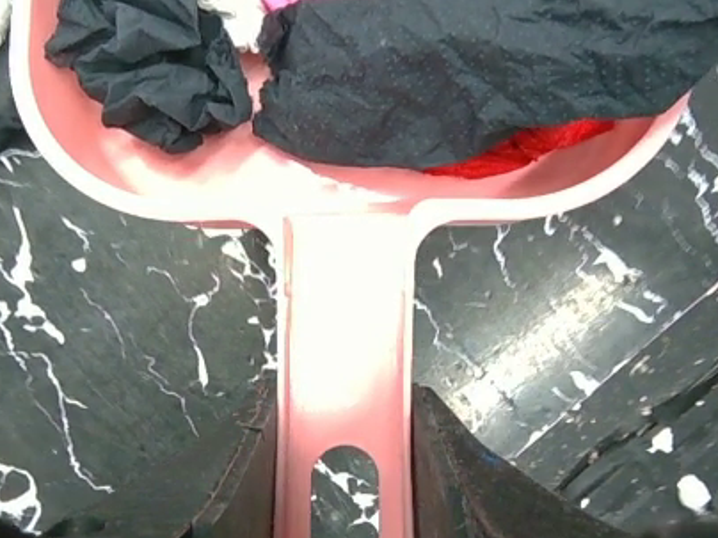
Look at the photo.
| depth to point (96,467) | 31 cm. |
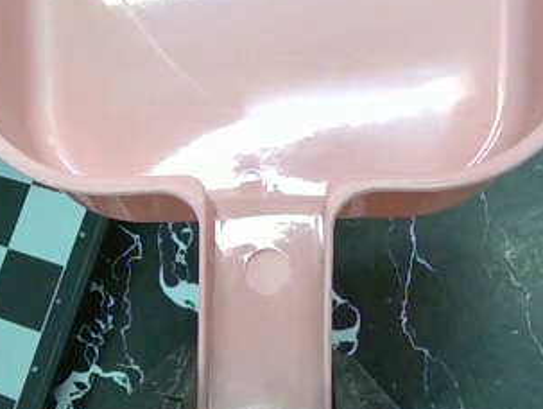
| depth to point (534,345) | 31 cm. |
